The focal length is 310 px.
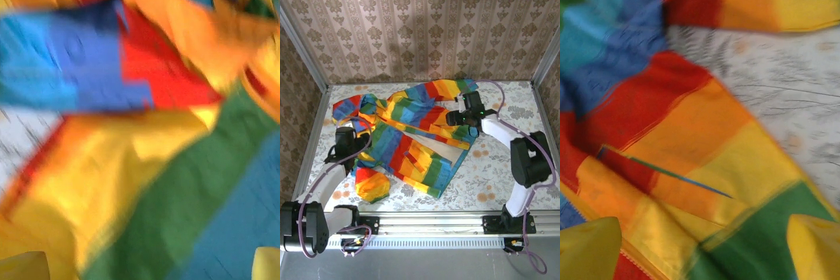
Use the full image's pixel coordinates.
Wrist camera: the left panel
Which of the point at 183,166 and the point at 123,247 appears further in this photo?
the point at 183,166

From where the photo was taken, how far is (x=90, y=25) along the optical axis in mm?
212

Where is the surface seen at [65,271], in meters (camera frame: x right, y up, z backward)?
(-0.041, -0.073, -0.169)

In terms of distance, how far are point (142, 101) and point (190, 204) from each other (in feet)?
0.250

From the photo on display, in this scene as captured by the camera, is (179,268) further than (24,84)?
No

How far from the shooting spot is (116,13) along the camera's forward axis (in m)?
0.227

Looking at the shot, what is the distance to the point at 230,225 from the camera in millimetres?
206

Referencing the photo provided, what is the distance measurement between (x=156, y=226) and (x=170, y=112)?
0.078m

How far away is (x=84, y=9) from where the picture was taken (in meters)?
0.239

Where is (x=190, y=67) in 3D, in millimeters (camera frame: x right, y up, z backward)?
(33, 48, -205)

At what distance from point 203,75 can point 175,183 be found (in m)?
0.075

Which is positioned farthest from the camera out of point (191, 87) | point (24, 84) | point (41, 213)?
point (24, 84)

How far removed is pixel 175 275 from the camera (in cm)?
18.5

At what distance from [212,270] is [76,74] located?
0.512 ft

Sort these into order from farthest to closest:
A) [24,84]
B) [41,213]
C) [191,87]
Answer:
[24,84], [191,87], [41,213]

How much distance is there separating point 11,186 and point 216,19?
16.2 cm

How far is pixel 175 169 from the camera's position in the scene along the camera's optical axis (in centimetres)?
21.8

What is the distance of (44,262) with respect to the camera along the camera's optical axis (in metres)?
0.092

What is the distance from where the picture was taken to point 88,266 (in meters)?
0.171

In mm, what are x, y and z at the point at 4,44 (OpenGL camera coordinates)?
(-99, 70, -230)

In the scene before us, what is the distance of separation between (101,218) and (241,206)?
98 millimetres

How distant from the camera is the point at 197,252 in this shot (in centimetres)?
19.5
